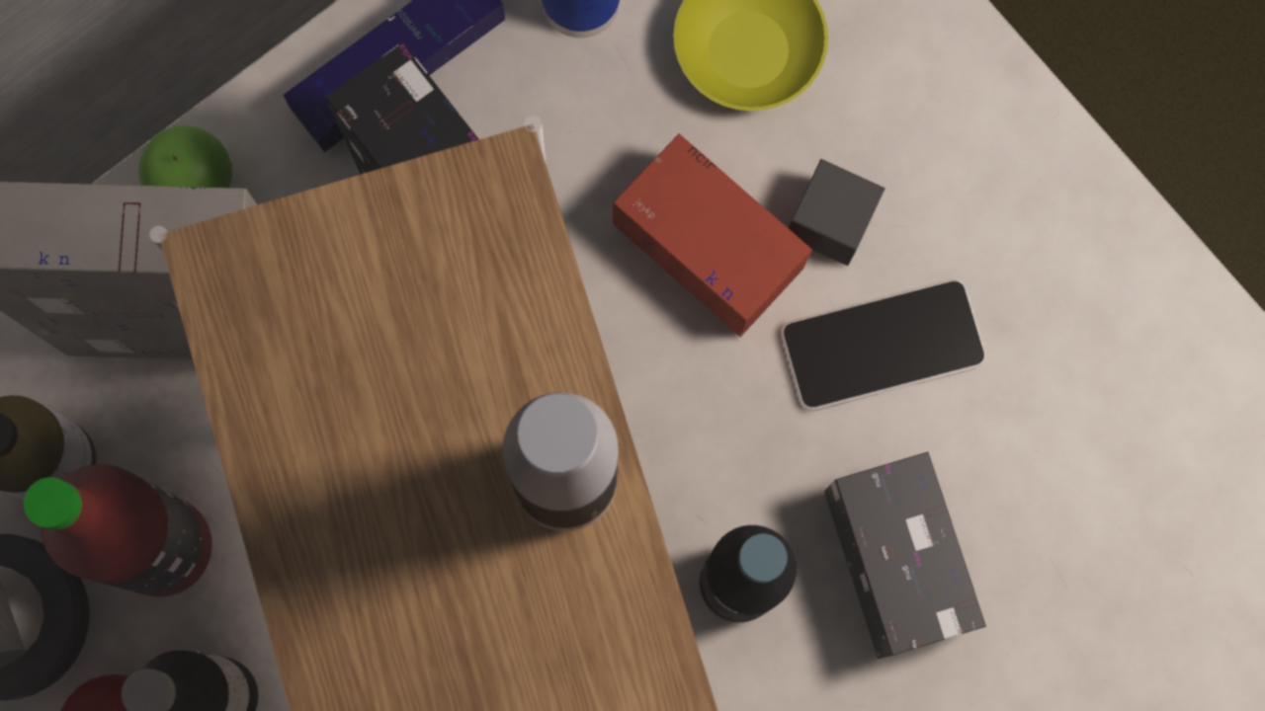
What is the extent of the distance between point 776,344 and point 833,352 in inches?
1.75

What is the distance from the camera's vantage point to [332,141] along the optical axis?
4.959ft

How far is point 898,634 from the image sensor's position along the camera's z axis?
1.38m

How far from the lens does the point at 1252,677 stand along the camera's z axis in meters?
1.46

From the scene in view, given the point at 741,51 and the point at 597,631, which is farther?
the point at 741,51

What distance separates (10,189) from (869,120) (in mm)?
663

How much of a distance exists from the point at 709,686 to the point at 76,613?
2.322 ft

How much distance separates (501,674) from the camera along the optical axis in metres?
0.87

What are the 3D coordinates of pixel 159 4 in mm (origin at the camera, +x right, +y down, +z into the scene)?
(-472, -350, 1943)

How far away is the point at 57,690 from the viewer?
1.44 metres

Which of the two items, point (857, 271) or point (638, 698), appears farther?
point (857, 271)

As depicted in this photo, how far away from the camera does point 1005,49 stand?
1.54 m

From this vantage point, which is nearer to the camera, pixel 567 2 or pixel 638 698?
pixel 638 698

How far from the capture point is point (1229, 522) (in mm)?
1477

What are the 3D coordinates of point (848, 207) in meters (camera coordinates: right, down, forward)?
(0.162, -0.111, 1.463)

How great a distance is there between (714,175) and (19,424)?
0.53 metres

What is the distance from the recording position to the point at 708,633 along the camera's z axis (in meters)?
1.46
